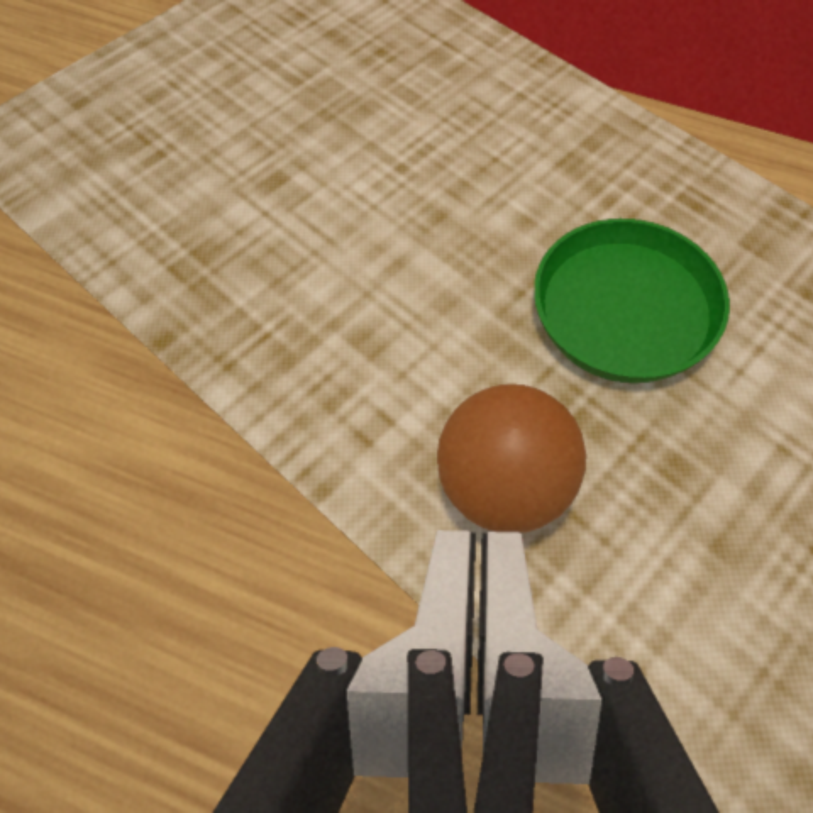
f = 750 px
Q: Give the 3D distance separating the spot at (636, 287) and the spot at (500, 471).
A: approx. 10.8 cm
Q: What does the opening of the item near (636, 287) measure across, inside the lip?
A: approx. 6.3 cm
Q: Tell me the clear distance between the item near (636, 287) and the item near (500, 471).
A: approx. 2.6 cm
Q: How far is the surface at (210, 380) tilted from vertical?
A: approx. 90 degrees
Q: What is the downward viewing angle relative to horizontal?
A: approx. 62 degrees
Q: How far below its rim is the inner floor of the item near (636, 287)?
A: approx. 0.9 cm
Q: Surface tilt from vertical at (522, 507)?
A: approx. 27 degrees
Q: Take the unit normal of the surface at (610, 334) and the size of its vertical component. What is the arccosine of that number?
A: approx. 0 degrees
